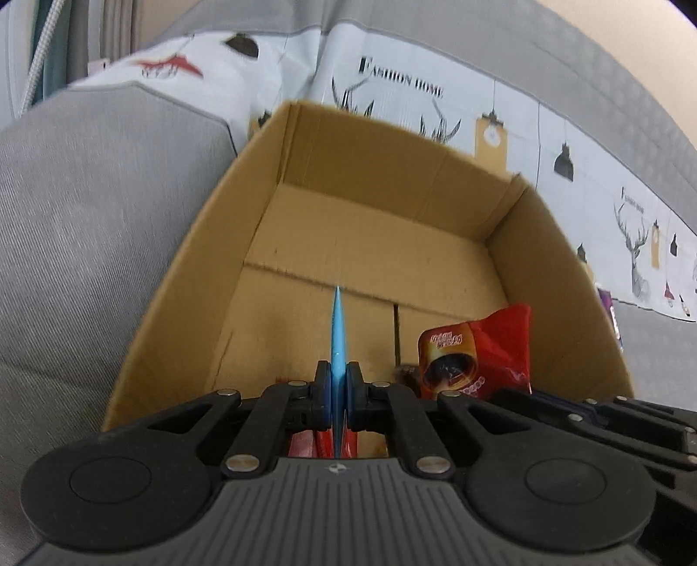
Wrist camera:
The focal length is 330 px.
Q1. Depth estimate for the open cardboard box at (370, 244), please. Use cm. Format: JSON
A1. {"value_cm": 31.4}

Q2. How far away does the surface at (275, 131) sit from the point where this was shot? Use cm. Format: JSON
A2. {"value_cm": 25.1}

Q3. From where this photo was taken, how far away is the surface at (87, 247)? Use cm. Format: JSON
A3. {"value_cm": 10.6}

